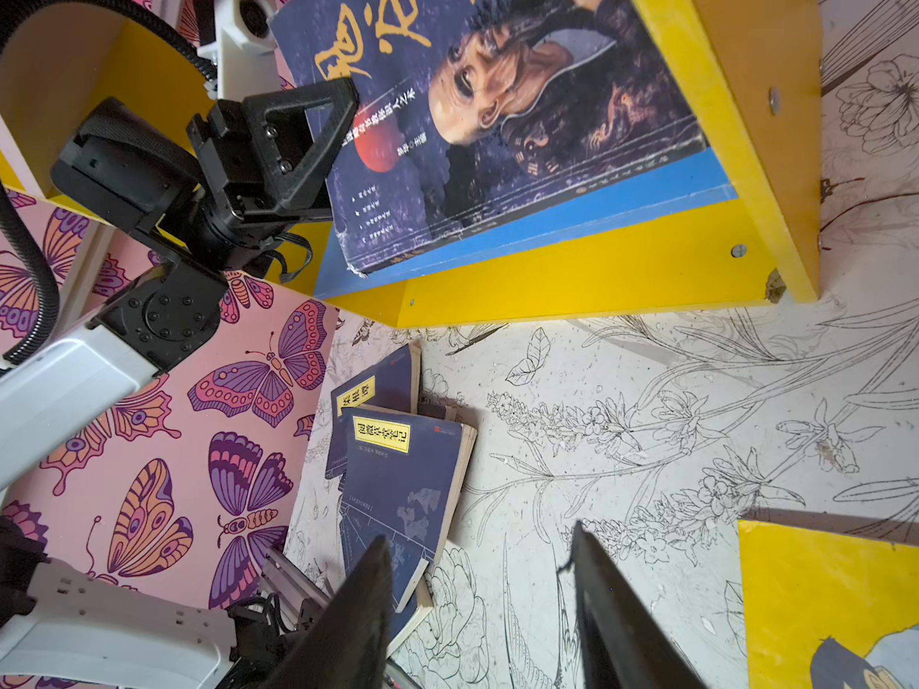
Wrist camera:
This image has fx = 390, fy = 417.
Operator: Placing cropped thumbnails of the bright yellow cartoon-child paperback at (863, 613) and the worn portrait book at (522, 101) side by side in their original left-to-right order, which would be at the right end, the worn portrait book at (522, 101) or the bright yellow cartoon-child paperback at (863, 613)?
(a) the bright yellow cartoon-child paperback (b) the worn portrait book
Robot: a
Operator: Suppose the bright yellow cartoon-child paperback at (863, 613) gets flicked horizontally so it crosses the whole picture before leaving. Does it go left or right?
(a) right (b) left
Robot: b
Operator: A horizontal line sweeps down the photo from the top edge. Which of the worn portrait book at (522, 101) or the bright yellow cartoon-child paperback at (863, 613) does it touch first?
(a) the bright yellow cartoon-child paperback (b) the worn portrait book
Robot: b
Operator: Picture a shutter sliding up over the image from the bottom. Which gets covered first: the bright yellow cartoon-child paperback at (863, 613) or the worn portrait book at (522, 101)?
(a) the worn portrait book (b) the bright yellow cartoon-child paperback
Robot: b
